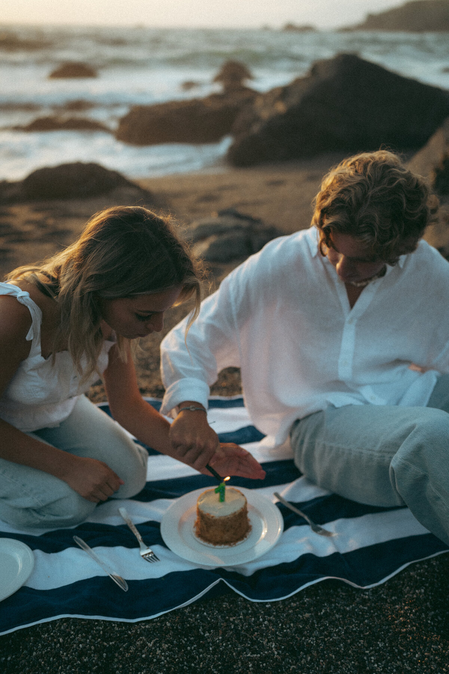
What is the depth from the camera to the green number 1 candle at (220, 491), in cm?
200.8
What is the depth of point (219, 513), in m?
1.961
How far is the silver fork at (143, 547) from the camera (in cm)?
197.6
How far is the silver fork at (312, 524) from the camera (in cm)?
215.8
